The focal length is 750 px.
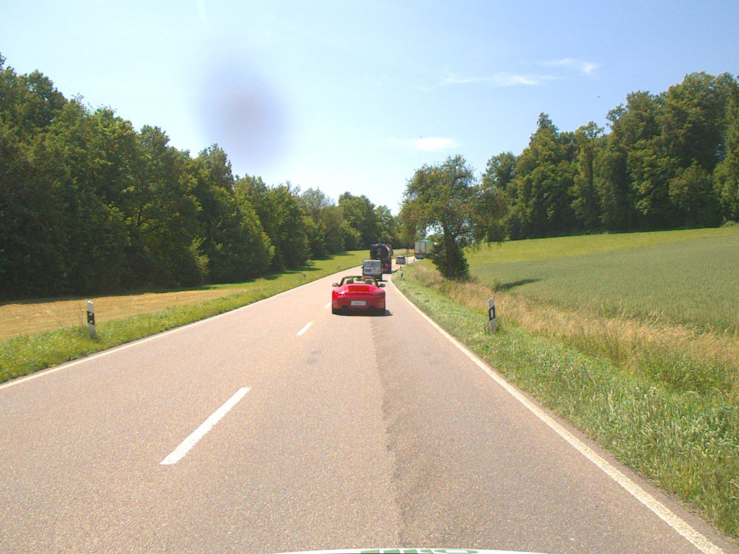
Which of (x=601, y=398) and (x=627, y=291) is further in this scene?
(x=627, y=291)

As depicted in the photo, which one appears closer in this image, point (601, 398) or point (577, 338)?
point (601, 398)

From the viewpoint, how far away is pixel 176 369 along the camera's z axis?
1199 cm

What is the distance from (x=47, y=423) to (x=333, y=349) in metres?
7.24

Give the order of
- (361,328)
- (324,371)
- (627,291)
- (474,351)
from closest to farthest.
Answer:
(324,371) < (474,351) < (361,328) < (627,291)

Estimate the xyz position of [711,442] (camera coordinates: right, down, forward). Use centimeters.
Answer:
(249, 115, 541)

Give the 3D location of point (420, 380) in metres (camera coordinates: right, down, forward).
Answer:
(0.73, 1.41, 10.60)

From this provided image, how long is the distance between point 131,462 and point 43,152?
2637 inches

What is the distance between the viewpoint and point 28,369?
39.3 ft

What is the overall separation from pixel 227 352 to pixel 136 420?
6484 millimetres

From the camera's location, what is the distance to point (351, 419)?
7829mm

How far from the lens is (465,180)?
66814 mm

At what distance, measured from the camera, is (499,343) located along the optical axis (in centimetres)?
1457

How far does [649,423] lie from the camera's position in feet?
21.3

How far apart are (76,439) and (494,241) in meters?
60.4

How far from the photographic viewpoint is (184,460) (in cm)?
610

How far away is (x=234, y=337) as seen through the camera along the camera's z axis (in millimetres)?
17591

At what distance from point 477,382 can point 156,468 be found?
5.67 metres

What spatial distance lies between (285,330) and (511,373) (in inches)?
347

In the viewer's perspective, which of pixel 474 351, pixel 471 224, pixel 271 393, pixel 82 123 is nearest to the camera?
pixel 271 393

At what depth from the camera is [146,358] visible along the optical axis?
44.9 feet

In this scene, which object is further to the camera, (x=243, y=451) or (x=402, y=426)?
(x=402, y=426)

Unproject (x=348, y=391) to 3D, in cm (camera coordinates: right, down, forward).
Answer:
(-27, 141, 963)
